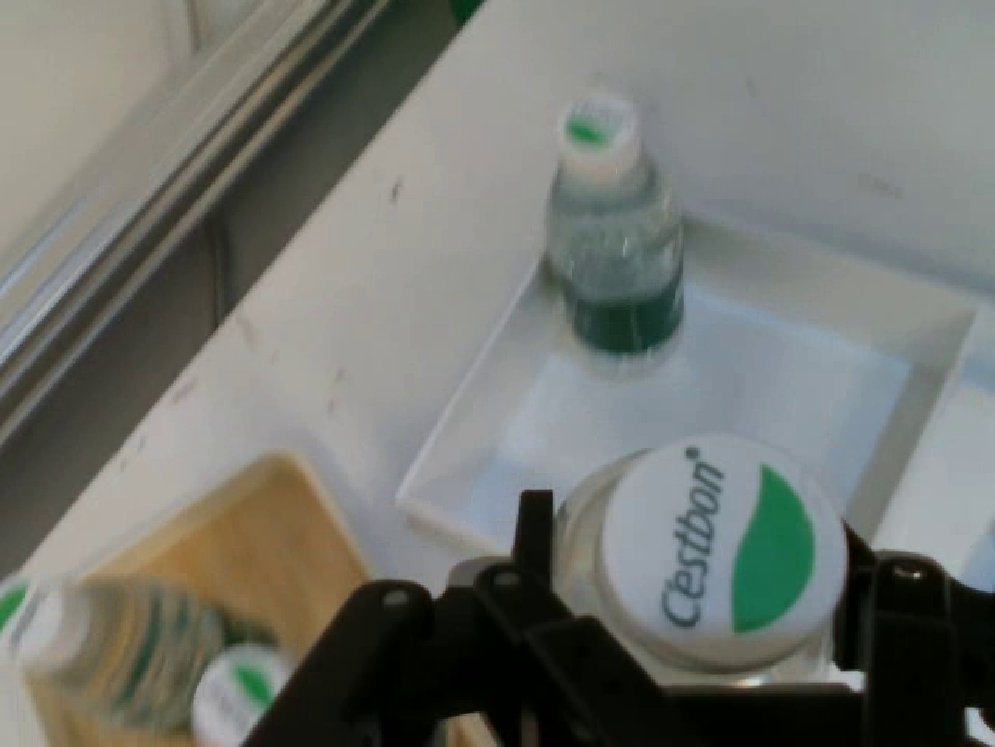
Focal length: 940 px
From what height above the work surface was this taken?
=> 46.8 cm
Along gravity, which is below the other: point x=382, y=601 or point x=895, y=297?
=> point x=895, y=297
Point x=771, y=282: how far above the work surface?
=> 3.3 cm
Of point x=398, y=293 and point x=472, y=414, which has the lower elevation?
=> point x=398, y=293
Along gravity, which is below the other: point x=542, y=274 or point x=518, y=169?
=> point x=518, y=169
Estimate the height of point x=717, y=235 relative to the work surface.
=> 6.5 cm
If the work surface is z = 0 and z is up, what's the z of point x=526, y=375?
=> 1.7 cm
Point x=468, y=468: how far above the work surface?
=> 2.3 cm
